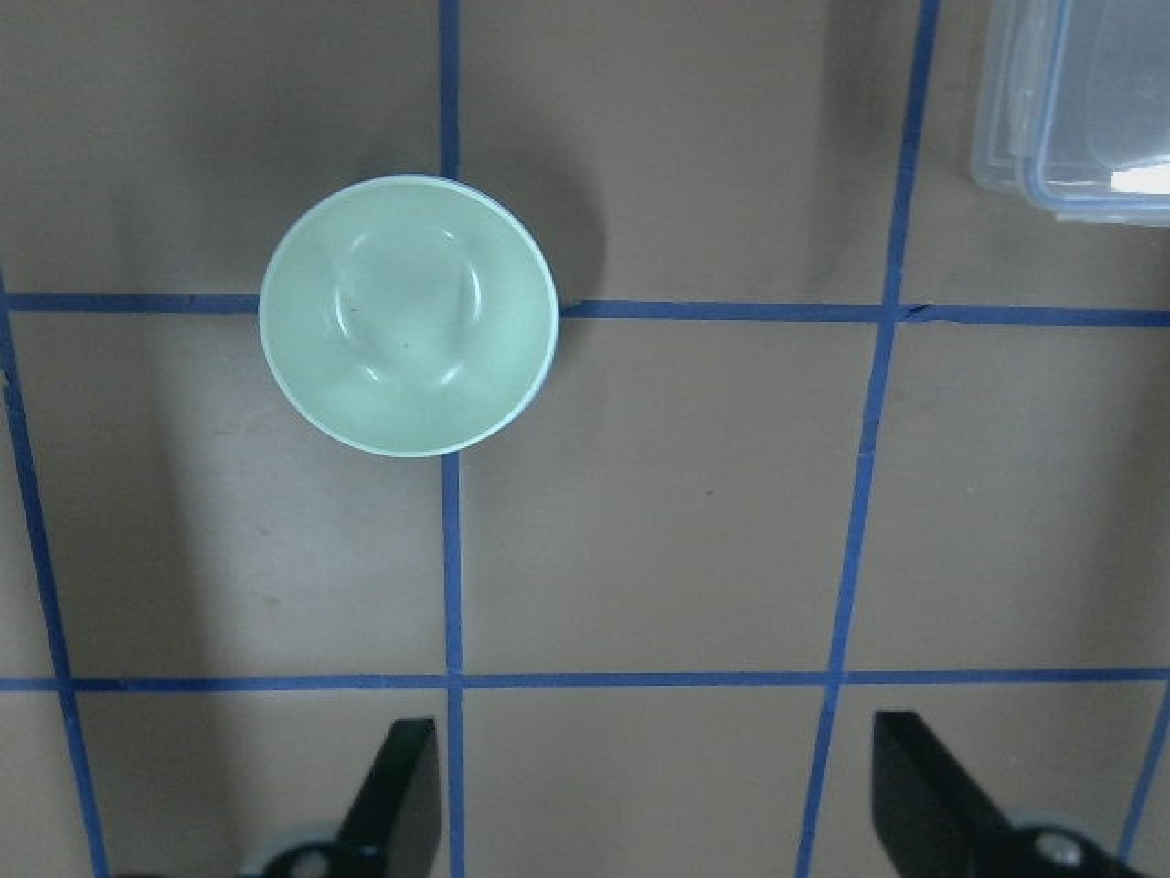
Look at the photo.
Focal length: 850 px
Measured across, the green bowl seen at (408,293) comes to 0.137m.
